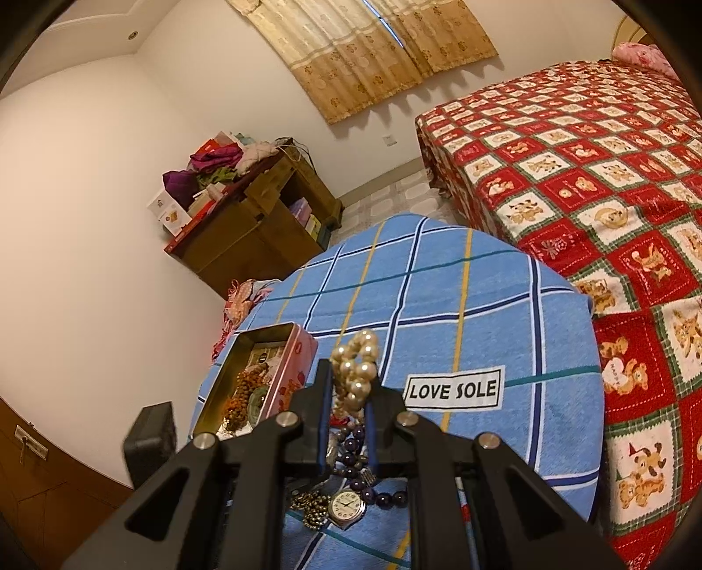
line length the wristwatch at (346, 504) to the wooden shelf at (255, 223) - 121.4 centimeters
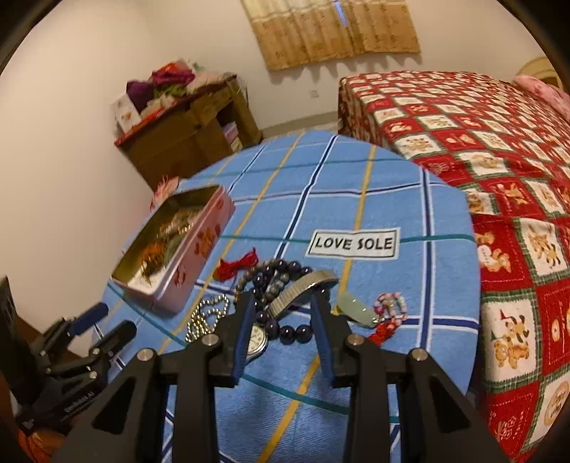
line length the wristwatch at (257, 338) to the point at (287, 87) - 225.4 centimeters
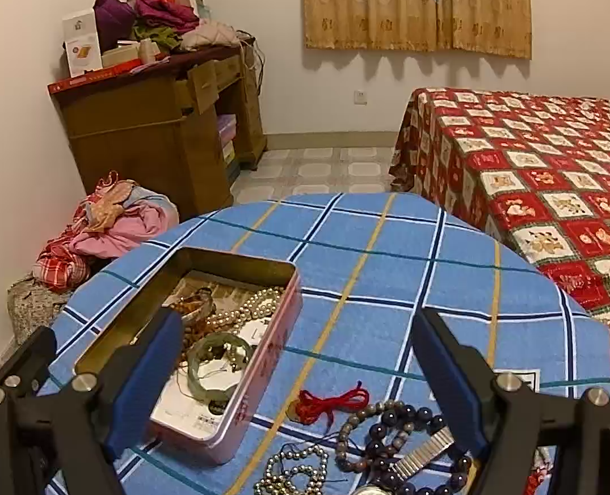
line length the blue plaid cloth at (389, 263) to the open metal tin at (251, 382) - 21.2 centimeters
